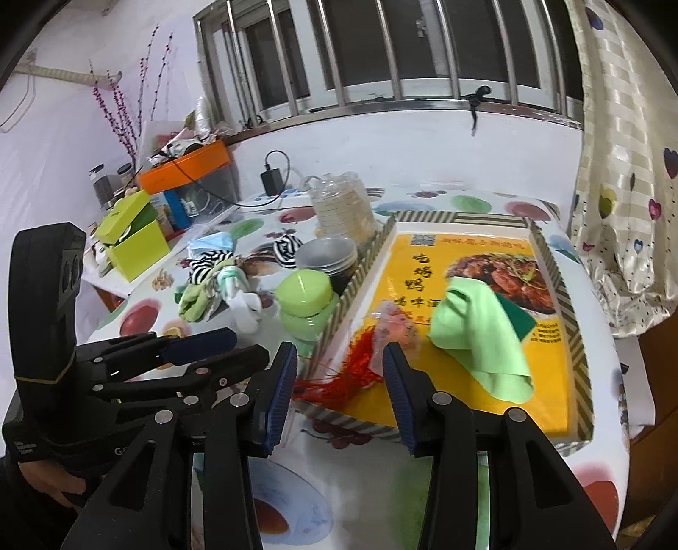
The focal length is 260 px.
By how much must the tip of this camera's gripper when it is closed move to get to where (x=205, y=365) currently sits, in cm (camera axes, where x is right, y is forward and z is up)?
(-7.4, -0.3, -0.8)

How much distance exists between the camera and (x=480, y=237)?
34.5cm

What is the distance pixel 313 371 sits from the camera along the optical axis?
0.675 ft

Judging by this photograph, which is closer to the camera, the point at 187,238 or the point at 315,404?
the point at 315,404

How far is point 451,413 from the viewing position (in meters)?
0.068

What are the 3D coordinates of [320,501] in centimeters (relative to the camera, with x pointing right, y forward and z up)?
(-1.2, 13.5, -15.1)

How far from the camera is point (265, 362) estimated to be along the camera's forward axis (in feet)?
0.518

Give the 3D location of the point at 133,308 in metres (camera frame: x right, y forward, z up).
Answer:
(-0.368, 0.364, -0.043)

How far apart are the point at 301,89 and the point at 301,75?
0.147 ft

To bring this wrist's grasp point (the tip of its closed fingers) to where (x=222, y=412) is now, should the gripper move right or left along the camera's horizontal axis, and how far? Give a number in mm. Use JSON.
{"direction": "left", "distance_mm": 36}

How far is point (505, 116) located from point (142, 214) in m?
0.885

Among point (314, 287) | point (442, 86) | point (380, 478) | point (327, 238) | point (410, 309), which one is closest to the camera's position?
point (380, 478)

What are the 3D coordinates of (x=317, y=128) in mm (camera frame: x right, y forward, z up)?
(-52, 589, 403)

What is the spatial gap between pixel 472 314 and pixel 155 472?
0.638 feet

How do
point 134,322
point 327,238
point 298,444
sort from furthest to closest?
point 134,322 > point 327,238 > point 298,444

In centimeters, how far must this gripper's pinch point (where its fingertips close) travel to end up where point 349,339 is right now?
12.4

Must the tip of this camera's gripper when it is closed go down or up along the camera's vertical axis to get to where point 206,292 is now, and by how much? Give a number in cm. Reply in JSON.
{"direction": "up", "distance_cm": 2.7}

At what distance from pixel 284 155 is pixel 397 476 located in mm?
747

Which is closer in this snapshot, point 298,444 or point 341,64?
point 298,444

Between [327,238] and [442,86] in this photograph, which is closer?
[327,238]

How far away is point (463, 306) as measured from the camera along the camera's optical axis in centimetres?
18.5

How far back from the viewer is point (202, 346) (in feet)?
0.547

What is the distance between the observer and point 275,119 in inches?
28.21

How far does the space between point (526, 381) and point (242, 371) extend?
0.628 ft

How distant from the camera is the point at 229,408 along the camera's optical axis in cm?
6.9

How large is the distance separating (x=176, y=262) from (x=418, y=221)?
18.62 inches

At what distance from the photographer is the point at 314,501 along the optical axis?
135 millimetres
